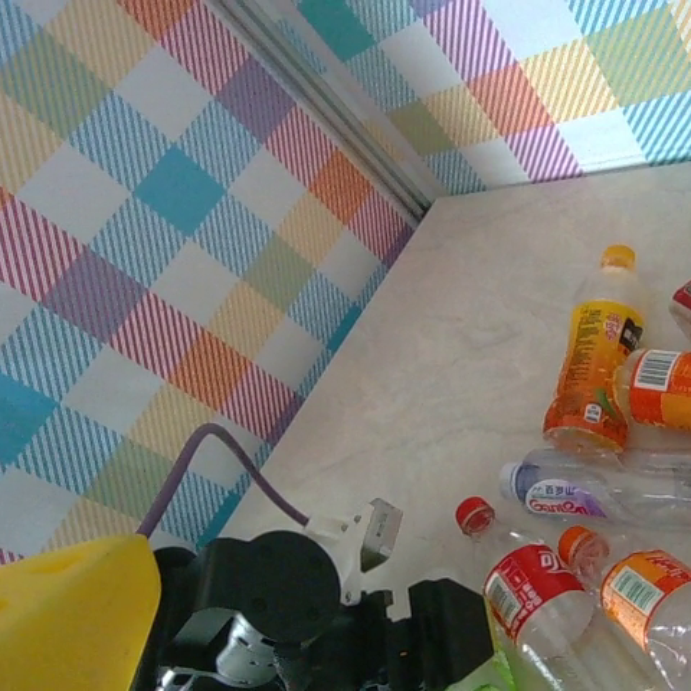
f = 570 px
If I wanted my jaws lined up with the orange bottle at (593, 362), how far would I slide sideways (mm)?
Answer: 129 mm to the right.
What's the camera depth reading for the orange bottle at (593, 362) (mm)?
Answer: 452 mm.
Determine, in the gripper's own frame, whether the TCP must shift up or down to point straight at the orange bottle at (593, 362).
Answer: Down.
